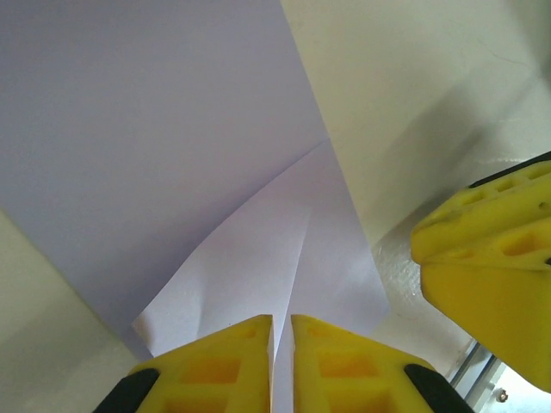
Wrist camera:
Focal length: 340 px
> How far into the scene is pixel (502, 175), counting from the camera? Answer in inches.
5.7 inches.
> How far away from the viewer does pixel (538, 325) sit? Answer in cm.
8.5 centimetres.
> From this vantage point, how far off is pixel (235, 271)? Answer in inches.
4.7 inches.
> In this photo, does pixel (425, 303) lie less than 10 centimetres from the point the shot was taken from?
No.
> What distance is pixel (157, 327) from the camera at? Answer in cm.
10.7 centimetres.
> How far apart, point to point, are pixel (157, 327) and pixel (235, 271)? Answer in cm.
3.1 centimetres.
